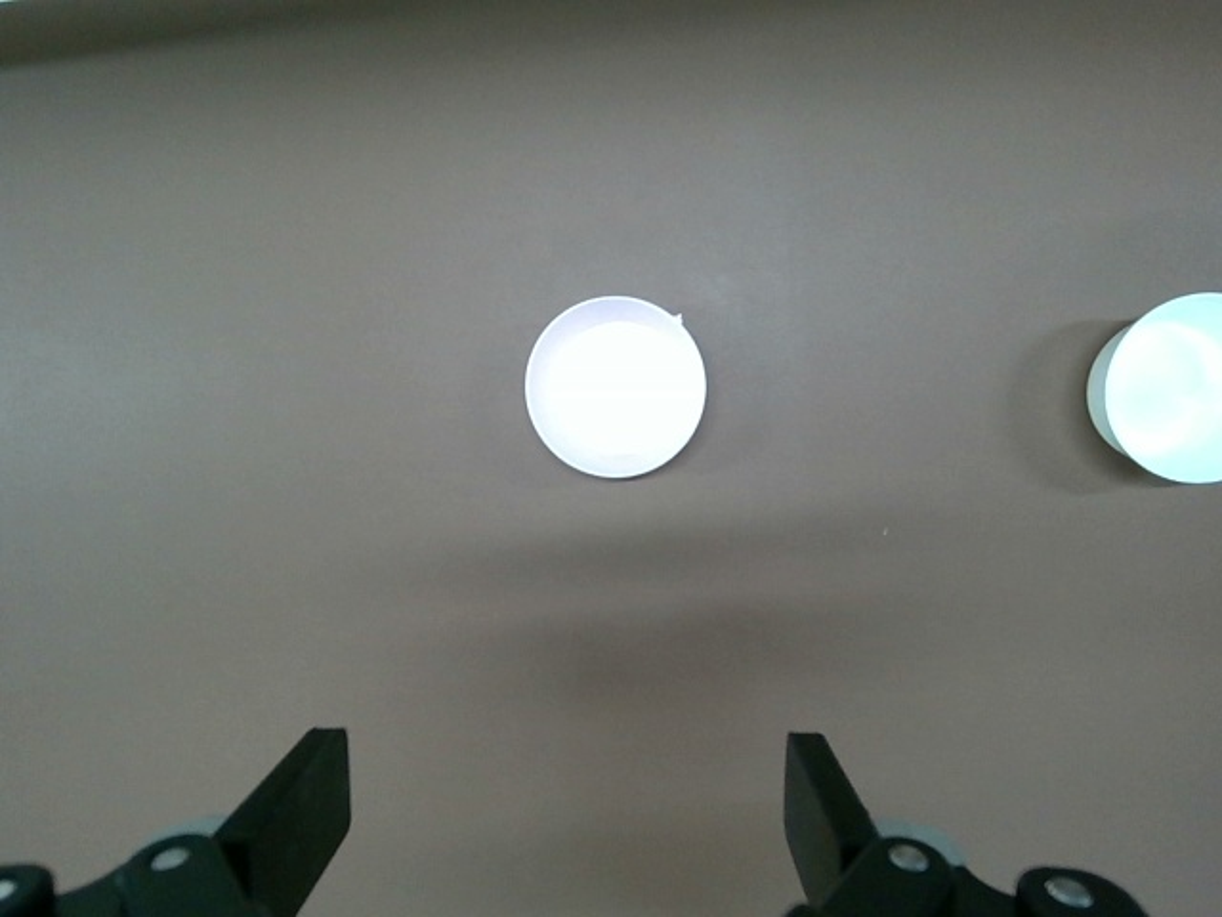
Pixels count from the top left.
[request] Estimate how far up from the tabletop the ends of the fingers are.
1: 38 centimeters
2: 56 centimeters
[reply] 1
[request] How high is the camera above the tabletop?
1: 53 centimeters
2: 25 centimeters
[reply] 1
